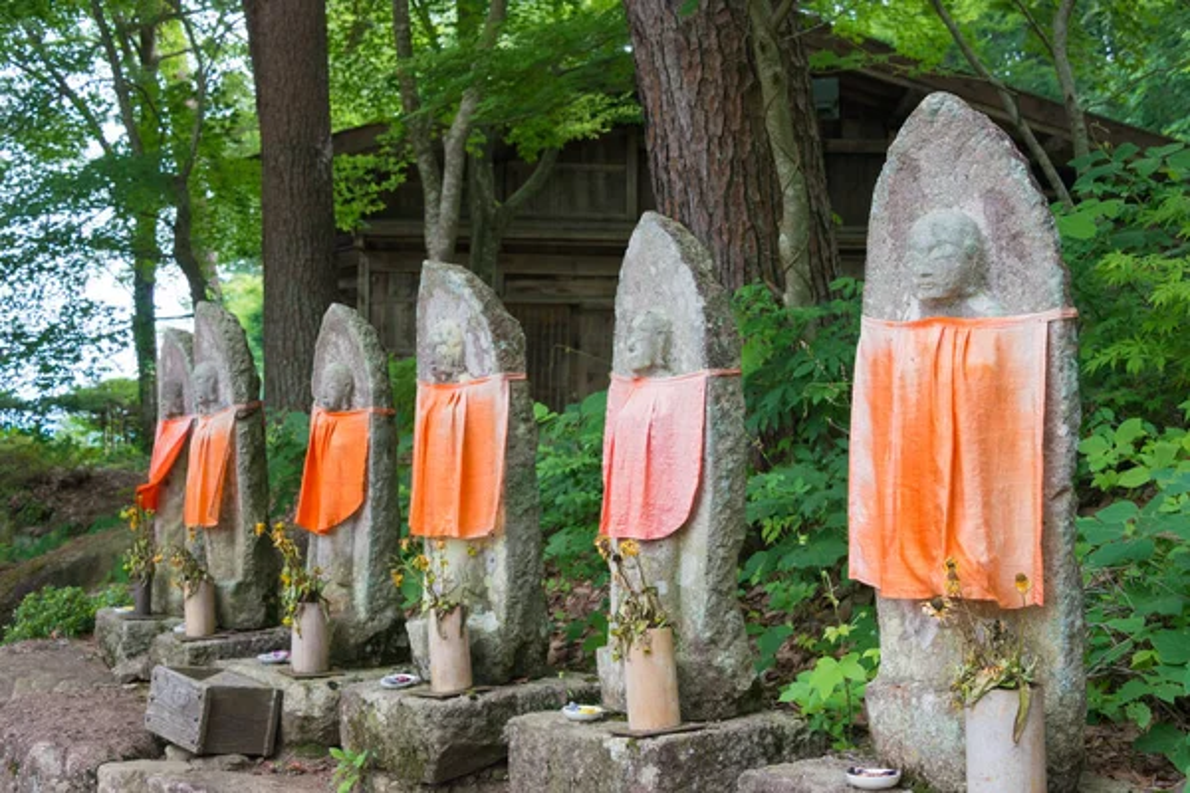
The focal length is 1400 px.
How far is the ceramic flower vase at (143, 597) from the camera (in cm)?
791.8
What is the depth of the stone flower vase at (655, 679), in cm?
444.1
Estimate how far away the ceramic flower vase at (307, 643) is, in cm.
609.8
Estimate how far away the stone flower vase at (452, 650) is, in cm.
531.2
